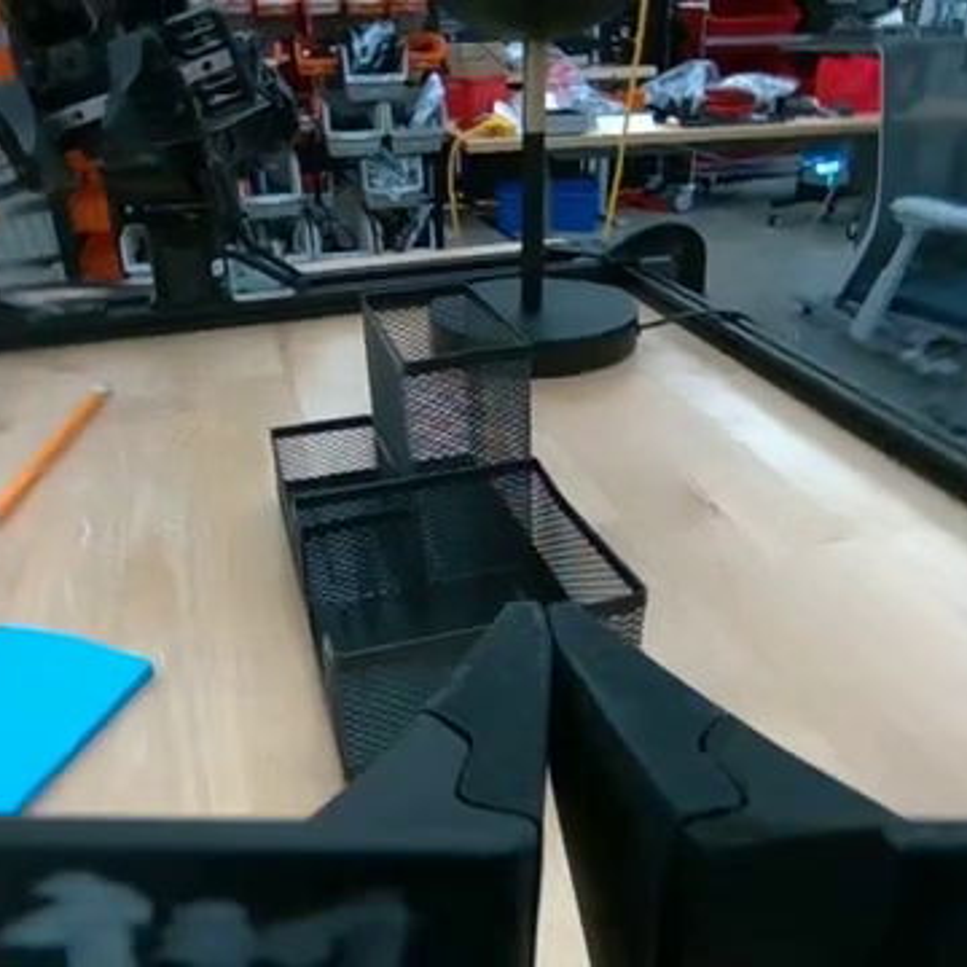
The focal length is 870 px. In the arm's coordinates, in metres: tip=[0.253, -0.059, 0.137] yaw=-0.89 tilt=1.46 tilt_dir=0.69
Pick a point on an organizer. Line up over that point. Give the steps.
Organizer: pixel (452, 549)
Where the gripper would land: below the image
Error right in the image ≈ -0.017 m
Error up in the image ≈ 0.229 m
Image right, in the arm's axes = (cos(yaw), sin(yaw)) = (cos(-0.89), sin(-0.89)) = (0.629, -0.777)
Image up, in the arm's axes = (-sin(yaw), cos(yaw)) = (0.777, 0.629)
Move = error right × image right + error up × image up = -0.017 × (0.629, -0.777) + 0.229 × (0.777, 0.629) = (0.167, 0.157) m
Goal = tip + move = (0.253, -0.059) + (0.167, 0.157) = (0.420, 0.098) m
Distance to move = √(0.167² + 0.157²) = 0.229 m
Lined up before moving (within 0.02 m)? 0.229 ≥ 0.02, so no
